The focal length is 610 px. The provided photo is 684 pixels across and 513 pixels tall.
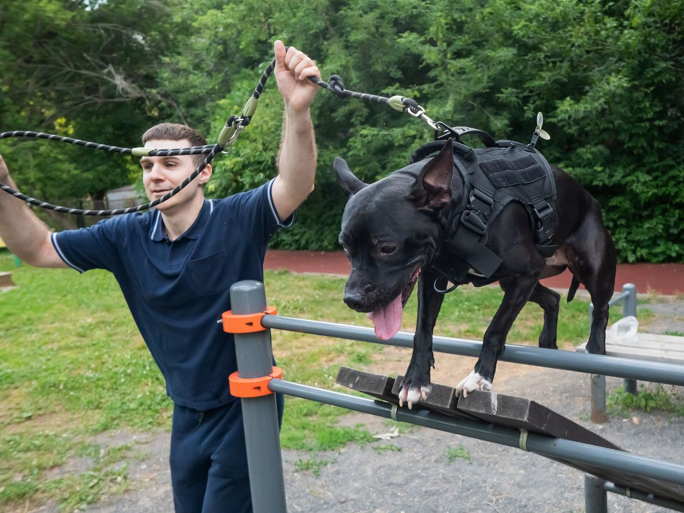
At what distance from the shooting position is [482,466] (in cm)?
398

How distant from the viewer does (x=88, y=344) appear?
22.3ft

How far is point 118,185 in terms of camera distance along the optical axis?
66.7 feet

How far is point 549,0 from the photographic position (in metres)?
9.32

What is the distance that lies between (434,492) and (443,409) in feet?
7.89

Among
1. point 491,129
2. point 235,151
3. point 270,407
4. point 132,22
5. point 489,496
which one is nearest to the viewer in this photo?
point 270,407

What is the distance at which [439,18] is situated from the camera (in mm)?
9496

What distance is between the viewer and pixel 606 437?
13.9 feet

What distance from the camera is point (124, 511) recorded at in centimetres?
357

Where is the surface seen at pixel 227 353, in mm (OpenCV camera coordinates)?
(-427, 364, 2266)

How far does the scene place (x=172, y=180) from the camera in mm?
2331

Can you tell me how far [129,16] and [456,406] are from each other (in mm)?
19392

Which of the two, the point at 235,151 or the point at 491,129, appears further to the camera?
the point at 235,151

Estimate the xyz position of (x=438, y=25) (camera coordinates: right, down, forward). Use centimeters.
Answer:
(150, -360, 945)

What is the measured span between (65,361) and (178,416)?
438cm

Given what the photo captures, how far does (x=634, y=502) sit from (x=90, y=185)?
60.0 ft

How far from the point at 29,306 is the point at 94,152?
11.3 metres

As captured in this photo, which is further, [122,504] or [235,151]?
[235,151]

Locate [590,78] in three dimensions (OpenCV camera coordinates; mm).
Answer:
(3746, -2678, 9126)

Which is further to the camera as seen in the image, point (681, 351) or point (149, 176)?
point (681, 351)

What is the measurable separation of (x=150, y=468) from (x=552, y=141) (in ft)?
27.4

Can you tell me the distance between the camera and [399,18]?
11.2 m

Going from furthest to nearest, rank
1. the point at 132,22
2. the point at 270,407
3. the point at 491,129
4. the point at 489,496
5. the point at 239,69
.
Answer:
the point at 132,22, the point at 239,69, the point at 491,129, the point at 489,496, the point at 270,407
